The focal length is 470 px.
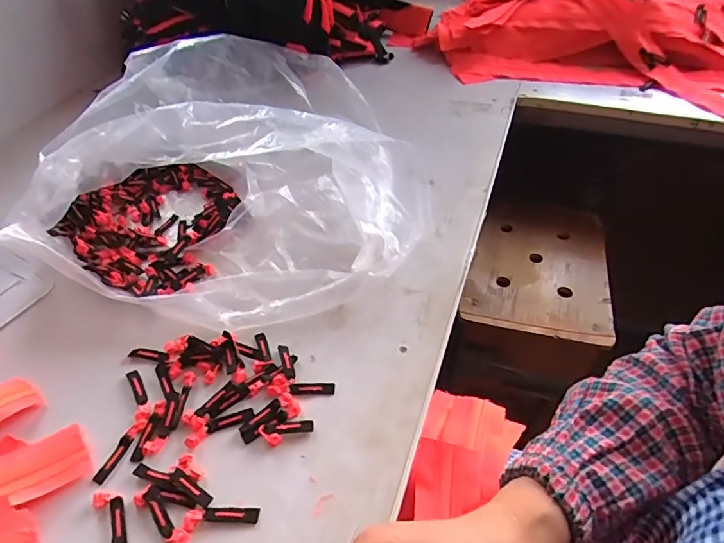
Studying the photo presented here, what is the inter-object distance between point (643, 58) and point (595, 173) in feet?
0.873

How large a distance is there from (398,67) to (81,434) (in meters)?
0.938

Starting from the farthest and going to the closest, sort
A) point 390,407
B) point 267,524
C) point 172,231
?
point 172,231
point 390,407
point 267,524

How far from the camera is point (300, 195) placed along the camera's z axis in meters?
0.680

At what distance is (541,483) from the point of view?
268 millimetres

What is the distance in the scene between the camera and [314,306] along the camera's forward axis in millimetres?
557

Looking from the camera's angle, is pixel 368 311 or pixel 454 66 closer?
pixel 368 311

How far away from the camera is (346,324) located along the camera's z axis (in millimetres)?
551

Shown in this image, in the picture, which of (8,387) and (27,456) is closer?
(27,456)

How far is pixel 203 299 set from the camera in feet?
1.847

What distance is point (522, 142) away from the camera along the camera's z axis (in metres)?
1.007

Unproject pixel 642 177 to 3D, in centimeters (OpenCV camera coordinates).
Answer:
(62.7, -21.0, 104.9)

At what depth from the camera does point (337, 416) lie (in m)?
0.471

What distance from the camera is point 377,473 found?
0.431 metres

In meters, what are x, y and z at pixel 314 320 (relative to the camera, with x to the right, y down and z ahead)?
(-0.056, 0.058, 0.554)

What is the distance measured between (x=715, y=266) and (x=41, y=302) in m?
1.336

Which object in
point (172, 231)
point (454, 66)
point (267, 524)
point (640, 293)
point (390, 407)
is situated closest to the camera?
point (267, 524)

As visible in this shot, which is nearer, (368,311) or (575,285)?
(368,311)

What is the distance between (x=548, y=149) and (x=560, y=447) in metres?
0.862

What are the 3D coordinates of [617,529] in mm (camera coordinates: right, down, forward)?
(153, 154, 281)

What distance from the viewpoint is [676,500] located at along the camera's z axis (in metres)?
0.268

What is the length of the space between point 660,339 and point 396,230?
349 millimetres

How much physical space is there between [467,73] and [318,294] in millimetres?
701
